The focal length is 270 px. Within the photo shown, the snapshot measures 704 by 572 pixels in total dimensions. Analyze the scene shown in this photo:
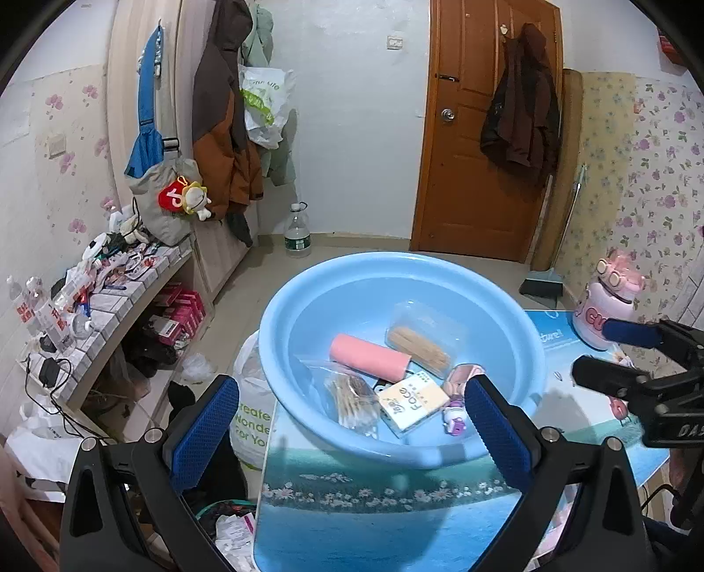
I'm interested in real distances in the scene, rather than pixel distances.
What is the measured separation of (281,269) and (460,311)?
1.314 m

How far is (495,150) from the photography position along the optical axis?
3.913 ft

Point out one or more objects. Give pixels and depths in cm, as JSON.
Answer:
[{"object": "round light-blue plastic basin", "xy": [398, 282], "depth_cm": 32.5}]

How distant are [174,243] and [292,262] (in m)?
0.802

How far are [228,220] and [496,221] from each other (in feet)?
5.200

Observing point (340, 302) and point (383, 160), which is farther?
point (383, 160)

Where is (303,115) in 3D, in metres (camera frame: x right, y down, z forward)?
(-0.266, -1.007, 1.227)

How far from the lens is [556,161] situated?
112.3cm

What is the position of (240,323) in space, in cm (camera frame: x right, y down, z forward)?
(-49.6, 11.4, 113.4)

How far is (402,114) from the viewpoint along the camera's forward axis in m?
1.206

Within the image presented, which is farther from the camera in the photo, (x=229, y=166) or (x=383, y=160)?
(x=383, y=160)

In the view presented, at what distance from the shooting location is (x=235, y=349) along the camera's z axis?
1010mm

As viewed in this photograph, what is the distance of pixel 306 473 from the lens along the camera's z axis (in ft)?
0.648

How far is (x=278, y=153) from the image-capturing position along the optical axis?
1136 mm

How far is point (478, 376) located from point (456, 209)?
164.1 cm

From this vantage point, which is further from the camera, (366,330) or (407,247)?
(407,247)

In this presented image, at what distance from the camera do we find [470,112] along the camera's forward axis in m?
1.140

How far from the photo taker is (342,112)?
1.216 metres
